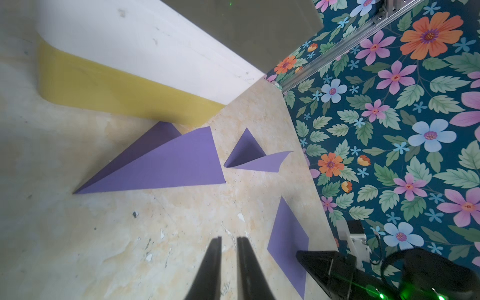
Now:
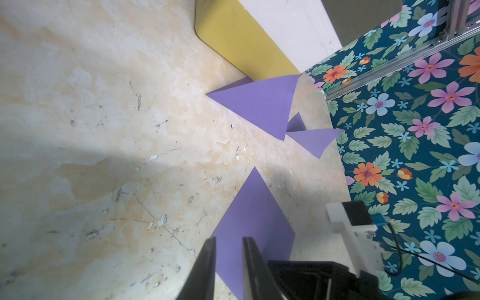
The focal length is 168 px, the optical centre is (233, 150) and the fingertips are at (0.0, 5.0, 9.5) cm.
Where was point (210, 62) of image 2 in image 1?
[83, 132]
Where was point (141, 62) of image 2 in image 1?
out of view
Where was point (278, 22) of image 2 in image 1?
[161, 67]
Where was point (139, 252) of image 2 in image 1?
out of view
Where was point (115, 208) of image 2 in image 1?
out of view
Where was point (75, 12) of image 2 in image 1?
out of view
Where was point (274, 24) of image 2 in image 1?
[156, 69]
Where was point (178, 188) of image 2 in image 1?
out of view
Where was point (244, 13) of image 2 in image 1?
[101, 67]
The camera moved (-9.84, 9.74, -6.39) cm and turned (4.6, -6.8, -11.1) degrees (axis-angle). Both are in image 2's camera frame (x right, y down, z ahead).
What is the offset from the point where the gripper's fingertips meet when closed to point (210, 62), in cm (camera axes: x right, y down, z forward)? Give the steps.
Match in image 1: (83, 132)
Lens distortion: small
With the camera's turn undone = (83, 132) rotated by (-4.6, 6.8, 11.1) degrees = (121, 123)
Disparity in x = 121 - 210 = -89 px
Pixels from centre = 121 - 233 = -112 px
Depth = (focal length · move right - pixels from centre · move ahead) / disparity = (168 · (-9.84) - (-112) · (-6.39)) / (-89) = (-1653.12 - 715.68) / (-89) = -2368.8 / (-89) = 26.6 cm
Right of the camera ≈ -3.6 cm
Down from the camera ≈ -13.0 cm
From the fingertips = (right, down, depth) - fingertips = (-3.6, -13.0, 26.6) - (0.0, 5.0, 9.5) = (-3.6, -18.0, 17.1) cm
If I closed now, would that point be between the fingertips? no
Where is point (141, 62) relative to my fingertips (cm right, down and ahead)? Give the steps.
Match in image 1: out of view, so can't triangulate
Depth ≈ 18.3 cm
Right of the camera ≈ -10.0 cm
Down from the camera ≈ -9.0 cm
From the fingertips = (right, down, depth) - fingertips = (-10.0, -9.0, 18.3) - (0.0, 5.0, 9.5) = (-10.0, -14.0, 8.8) cm
If I closed now, would that point be between the fingertips? no
